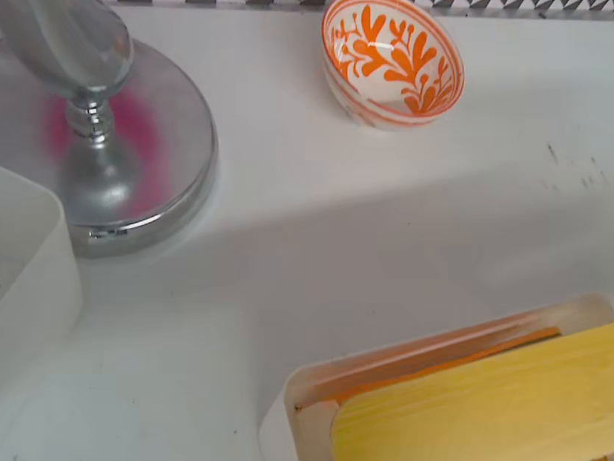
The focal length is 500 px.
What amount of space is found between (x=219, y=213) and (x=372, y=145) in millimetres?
146

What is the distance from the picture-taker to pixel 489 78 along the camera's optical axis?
1.664 ft

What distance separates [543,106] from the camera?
20.10 inches

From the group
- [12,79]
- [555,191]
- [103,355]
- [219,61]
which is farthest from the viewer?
[555,191]

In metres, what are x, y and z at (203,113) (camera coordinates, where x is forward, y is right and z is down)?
(0.366, -0.068, -0.074)

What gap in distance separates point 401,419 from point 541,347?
2.37 inches

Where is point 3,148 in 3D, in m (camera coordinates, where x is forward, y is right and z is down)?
(0.315, -0.170, -0.042)

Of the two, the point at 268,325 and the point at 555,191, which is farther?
the point at 555,191

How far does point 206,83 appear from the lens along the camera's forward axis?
40.2 cm

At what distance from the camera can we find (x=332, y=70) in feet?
1.23

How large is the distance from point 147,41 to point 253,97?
8.5cm

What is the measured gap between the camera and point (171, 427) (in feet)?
0.96

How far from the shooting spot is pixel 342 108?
40.7 centimetres

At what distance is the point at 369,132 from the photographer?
0.43 meters

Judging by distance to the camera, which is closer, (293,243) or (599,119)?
(293,243)

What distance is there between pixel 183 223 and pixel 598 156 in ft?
1.40

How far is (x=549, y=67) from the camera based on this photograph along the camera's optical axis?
54.4 centimetres

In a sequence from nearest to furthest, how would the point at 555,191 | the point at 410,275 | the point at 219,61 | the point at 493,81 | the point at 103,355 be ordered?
the point at 103,355 → the point at 410,275 → the point at 219,61 → the point at 555,191 → the point at 493,81

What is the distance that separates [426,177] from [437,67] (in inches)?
3.42

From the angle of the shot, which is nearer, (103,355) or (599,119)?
(103,355)

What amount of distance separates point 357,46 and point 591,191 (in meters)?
0.27

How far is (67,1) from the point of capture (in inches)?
10.05

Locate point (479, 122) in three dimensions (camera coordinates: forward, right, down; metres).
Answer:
(0.473, 0.172, -0.097)
